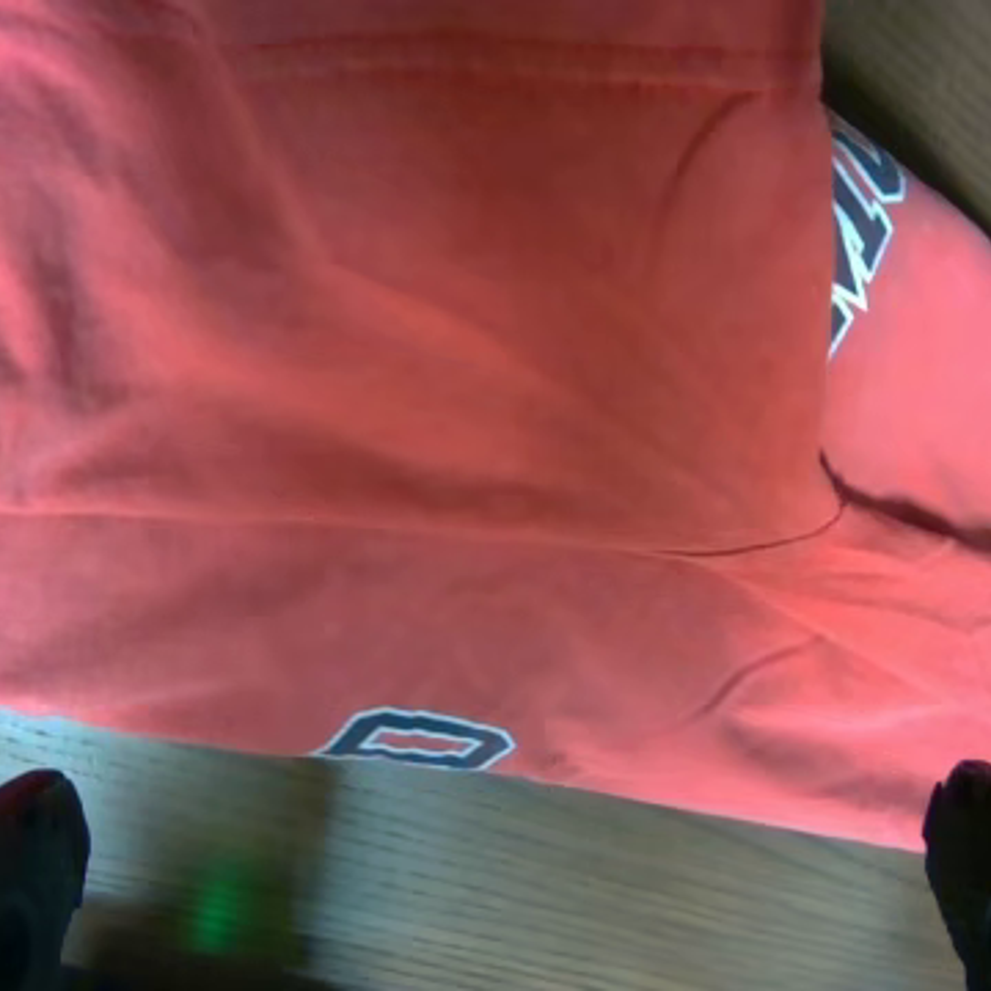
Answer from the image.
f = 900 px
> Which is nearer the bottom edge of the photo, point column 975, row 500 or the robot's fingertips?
The robot's fingertips.
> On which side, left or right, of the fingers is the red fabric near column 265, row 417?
Left.
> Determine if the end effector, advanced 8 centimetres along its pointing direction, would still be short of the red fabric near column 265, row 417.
Yes.
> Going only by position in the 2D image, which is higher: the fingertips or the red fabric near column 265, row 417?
The red fabric near column 265, row 417.
